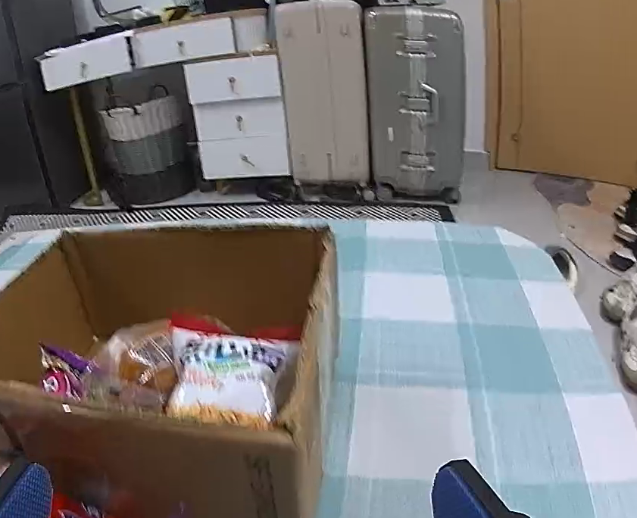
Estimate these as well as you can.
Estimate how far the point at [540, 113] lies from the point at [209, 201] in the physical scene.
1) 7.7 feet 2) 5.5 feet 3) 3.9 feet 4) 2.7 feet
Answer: 2) 5.5 feet
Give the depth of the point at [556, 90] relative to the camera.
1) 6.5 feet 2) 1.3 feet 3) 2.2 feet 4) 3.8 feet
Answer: 1) 6.5 feet
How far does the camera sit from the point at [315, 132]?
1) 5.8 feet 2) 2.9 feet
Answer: 1) 5.8 feet
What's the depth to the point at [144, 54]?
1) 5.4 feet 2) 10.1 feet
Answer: 1) 5.4 feet
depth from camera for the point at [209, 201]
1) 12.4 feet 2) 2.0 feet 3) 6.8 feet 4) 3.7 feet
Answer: 3) 6.8 feet
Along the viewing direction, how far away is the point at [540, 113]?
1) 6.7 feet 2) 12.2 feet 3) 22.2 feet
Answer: 1) 6.7 feet
